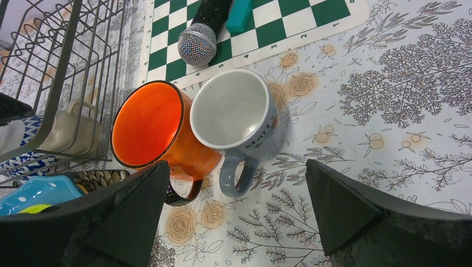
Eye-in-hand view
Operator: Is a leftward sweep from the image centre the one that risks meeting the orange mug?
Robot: yes
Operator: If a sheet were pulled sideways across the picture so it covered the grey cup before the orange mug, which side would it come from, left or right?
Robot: right
